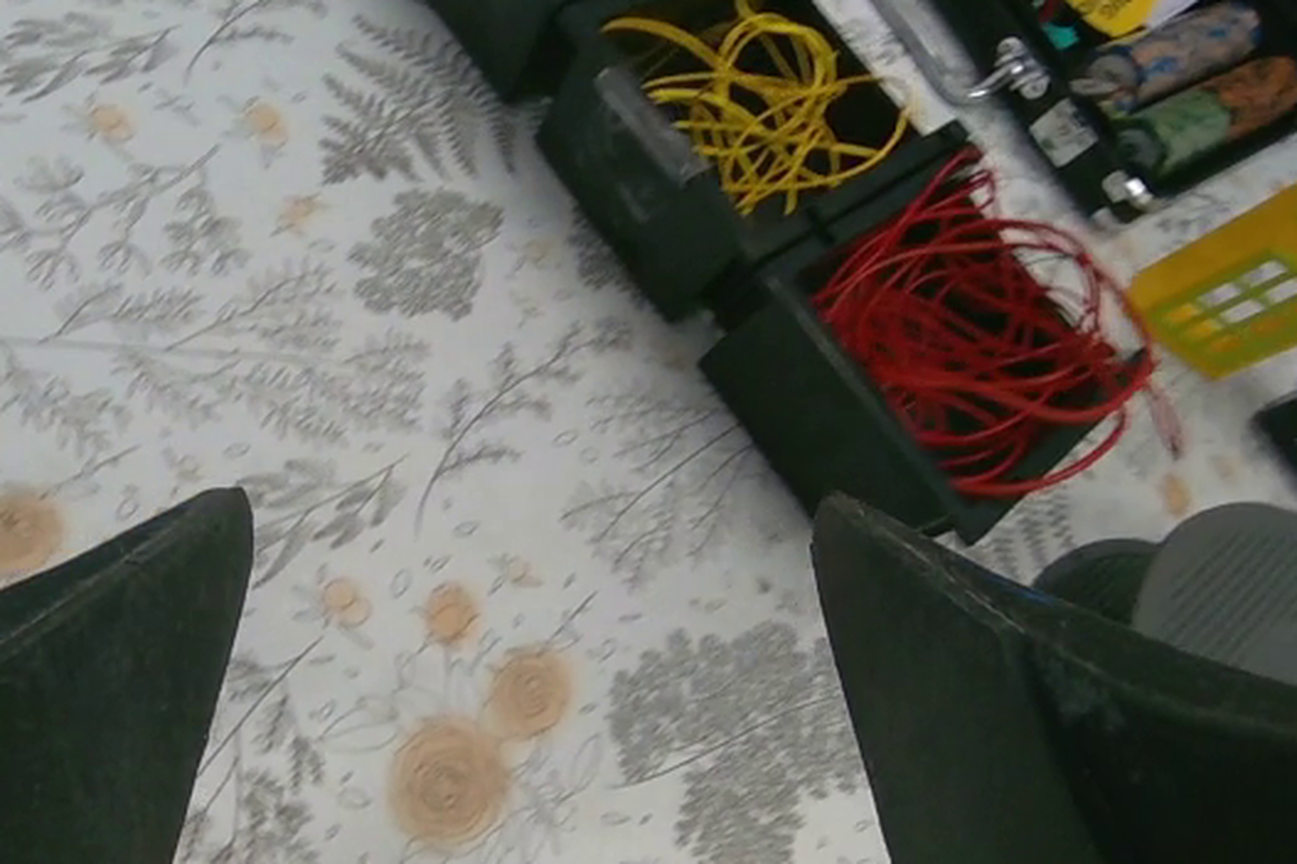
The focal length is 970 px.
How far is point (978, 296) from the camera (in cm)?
41.7
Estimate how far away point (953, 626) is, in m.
0.100
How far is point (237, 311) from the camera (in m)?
0.354
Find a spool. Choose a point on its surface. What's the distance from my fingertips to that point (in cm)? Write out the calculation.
Where the fingertips would meet: at (532, 517), depth ≈ 14.9 cm
Spool: at (1209, 40), depth ≈ 56.1 cm
Forward = object depth − fingertip depth = 56.1 − 14.9 = 41.2 cm
Right of the fingertips ≈ 39.4 cm
Down from the fingertips ≈ -22.9 cm
Total distance = √(forward² + right² + down²) = √(41.2² + 39.4² + (-22.9)²) = 61.4 cm
